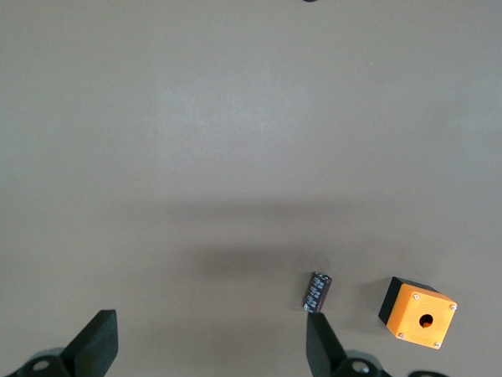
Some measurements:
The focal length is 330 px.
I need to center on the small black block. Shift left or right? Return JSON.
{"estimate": "right"}
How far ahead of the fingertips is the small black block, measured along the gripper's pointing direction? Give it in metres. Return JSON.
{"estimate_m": 0.338}
